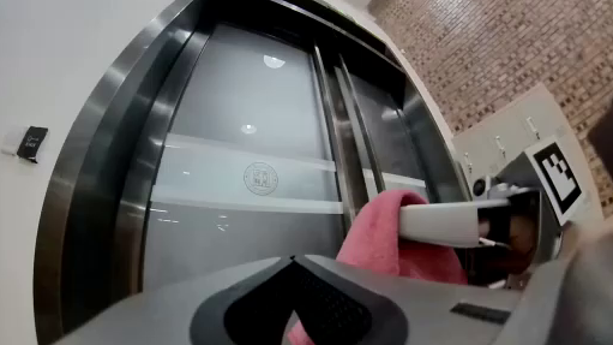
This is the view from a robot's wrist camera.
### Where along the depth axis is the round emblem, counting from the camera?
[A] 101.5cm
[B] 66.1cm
[B] 66.1cm

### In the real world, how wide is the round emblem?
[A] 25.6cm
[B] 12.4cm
[B] 12.4cm

